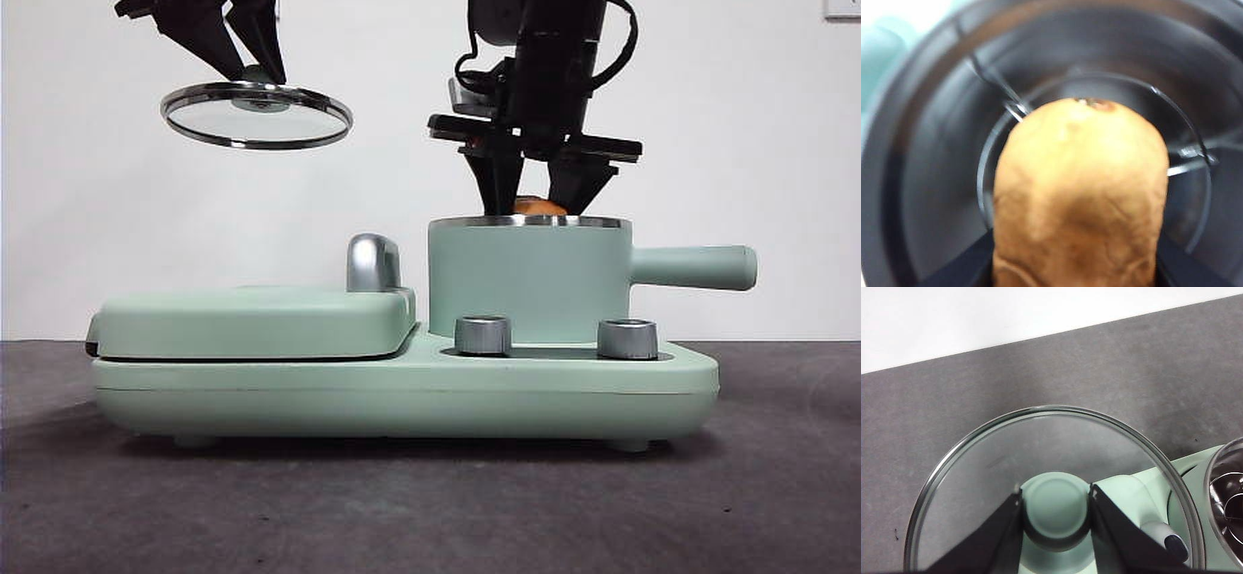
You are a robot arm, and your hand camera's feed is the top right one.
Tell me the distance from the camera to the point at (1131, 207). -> 73 mm.
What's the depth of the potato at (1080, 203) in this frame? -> 73 mm.
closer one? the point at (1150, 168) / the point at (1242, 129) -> The point at (1150, 168).
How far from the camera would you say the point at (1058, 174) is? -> 75 mm.
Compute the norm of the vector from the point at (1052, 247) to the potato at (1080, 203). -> 12 mm.
